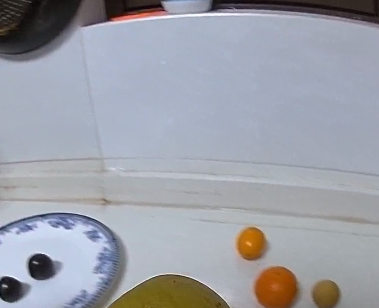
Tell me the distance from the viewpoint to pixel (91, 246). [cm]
Its depth is about 36.4cm.
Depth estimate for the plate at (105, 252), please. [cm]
The camera is 34.8cm from the plate at (105, 252).
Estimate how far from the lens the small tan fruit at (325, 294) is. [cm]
Its depth is about 26.6cm.
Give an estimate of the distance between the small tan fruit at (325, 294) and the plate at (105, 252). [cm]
Roughly 23.2cm.
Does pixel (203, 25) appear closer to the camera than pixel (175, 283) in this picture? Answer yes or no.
No.
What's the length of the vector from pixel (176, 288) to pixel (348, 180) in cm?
36.7cm
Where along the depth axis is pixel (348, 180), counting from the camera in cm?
About 40.0cm from the camera.
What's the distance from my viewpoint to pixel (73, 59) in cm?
It's 41.4cm away.
